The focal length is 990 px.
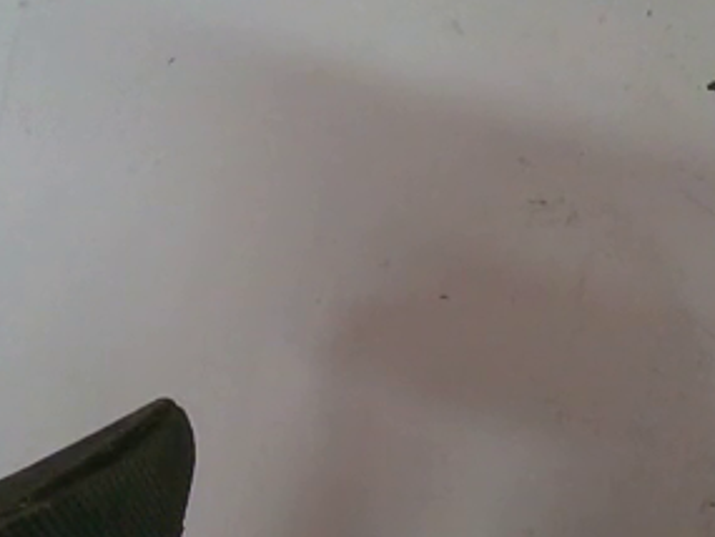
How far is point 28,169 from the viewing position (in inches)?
9.34

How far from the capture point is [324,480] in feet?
0.636

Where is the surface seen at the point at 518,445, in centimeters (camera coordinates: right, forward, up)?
(3.1, 18.7, -3.4)

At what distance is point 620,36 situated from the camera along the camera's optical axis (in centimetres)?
21.5

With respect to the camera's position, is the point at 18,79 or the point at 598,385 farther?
the point at 18,79

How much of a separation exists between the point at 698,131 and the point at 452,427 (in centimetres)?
8.1

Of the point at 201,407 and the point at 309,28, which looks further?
the point at 309,28

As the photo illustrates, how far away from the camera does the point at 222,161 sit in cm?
22.6

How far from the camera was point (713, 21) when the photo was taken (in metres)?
0.212

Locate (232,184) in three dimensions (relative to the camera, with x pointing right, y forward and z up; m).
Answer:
(-0.027, 0.223, 0.018)

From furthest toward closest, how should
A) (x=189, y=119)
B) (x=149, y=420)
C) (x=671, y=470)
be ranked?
(x=189, y=119)
(x=671, y=470)
(x=149, y=420)

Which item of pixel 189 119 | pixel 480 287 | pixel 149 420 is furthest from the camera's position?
pixel 189 119

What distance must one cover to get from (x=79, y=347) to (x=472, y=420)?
85 millimetres

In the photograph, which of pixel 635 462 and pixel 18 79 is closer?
pixel 635 462

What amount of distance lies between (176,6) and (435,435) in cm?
12.3

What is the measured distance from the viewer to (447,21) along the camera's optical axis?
8.93 inches

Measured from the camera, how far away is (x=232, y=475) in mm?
199

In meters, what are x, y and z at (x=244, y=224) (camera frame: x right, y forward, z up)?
(-0.023, 0.219, 0.009)

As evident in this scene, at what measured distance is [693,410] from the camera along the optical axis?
0.182 metres

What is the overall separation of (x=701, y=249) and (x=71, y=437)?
134mm

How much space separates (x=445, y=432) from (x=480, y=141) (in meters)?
0.064

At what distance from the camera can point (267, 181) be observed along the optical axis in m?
0.222

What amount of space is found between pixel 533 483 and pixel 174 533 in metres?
0.070
